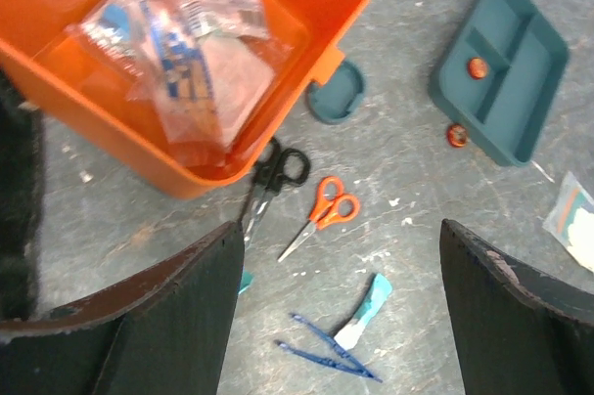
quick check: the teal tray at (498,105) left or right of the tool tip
right
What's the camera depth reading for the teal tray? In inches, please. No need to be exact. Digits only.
20
